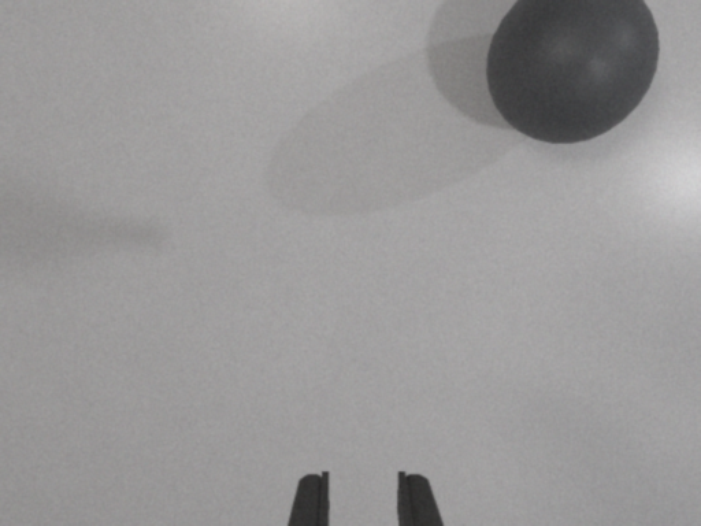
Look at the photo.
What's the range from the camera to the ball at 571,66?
The depth is 16.8 centimetres.
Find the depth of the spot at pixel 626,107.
About 17.9 centimetres.
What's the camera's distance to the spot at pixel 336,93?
Approximately 23.6 centimetres.
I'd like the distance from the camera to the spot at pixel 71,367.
The camera is 29.9 centimetres from the spot at pixel 71,367.
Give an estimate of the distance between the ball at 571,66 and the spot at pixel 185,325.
That's roughly 21.3 centimetres.
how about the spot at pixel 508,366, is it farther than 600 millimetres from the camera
no
